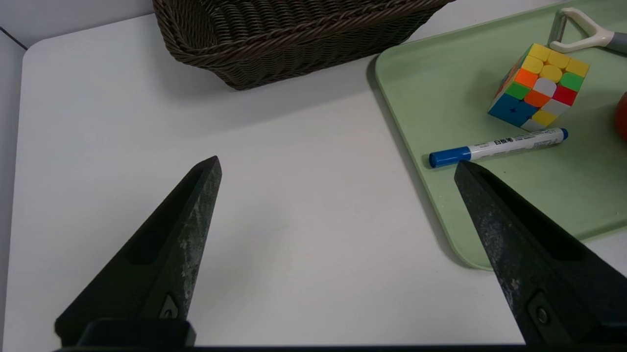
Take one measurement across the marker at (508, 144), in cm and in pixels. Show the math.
Physical size ≈ 14.6 cm
Edge pixels: (429, 161), (567, 133)
Size in pixels = √((567 - 429)² + (161 - 133)²) = 141 px
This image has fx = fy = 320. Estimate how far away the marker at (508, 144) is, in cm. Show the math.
Distance from the camera = focal length · physical size / size in pixels = 320 · 14.6 / 141 = 33.1 cm
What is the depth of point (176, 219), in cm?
8.8
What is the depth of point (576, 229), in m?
0.301
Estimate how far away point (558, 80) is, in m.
0.296
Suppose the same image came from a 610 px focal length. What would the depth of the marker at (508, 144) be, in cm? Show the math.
Distance from the camera = focal length · physical size / size in pixels = 610 · 14.6 / 141 = 63.2 cm
